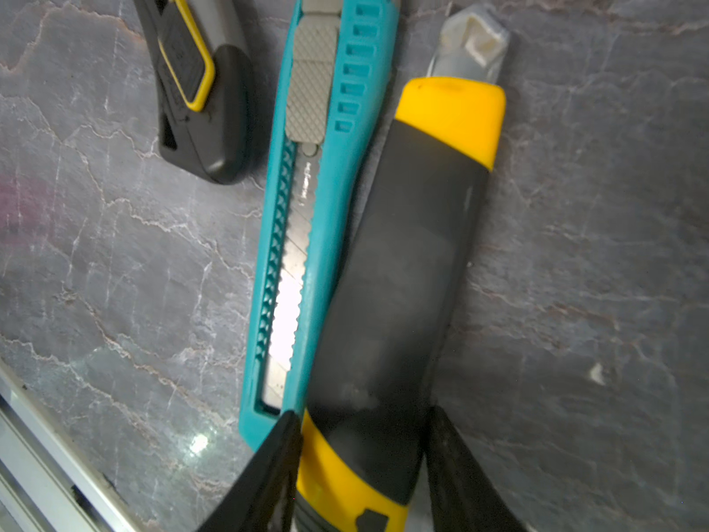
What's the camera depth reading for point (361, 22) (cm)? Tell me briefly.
Somewhere near 8.2 cm.
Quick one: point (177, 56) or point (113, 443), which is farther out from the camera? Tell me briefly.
Point (113, 443) is the more distant one.
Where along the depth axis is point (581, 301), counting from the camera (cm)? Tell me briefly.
Roughly 8.3 cm.
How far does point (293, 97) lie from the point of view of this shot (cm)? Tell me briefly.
I'd say 8.9 cm.
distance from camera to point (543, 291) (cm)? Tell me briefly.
Depth: 8.6 cm.
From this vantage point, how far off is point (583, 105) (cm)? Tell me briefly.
Close to 8.0 cm.
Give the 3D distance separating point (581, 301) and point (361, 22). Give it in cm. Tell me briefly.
My estimate is 9.6 cm.
